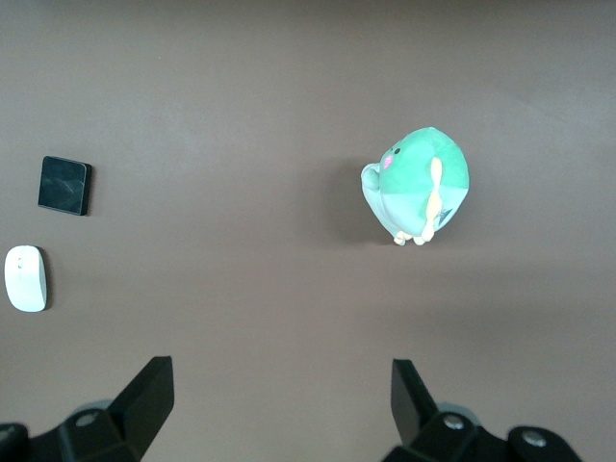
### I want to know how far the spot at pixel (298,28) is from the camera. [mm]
In camera coordinates, the spot at pixel (298,28) has a depth of 569 mm.

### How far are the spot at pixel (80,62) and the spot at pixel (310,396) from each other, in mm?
From the spot at pixel (80,62) to the spot at pixel (310,396) it is 664 mm.

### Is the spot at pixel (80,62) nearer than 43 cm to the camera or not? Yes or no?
no

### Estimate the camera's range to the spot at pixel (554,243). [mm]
In this image, the depth of the spot at pixel (554,243) is roughly 593 mm.

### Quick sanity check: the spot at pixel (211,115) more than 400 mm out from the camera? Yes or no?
yes

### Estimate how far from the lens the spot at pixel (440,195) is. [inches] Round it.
From the viewpoint of this photo, the spot at pixel (440,195) is 16 in away.

